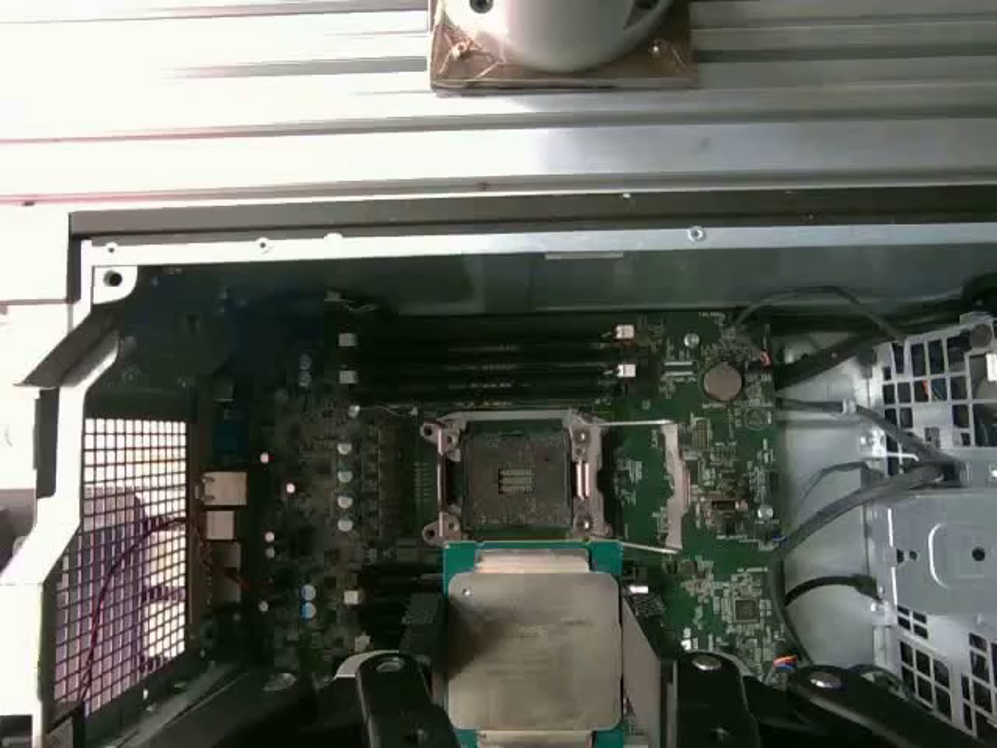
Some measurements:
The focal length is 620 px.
The real-world width of the coin battery at x=720, y=379 is close to 2.3 centimetres.
The coin battery at x=720, y=379 lies at roughly 33.4 centimetres from the camera.
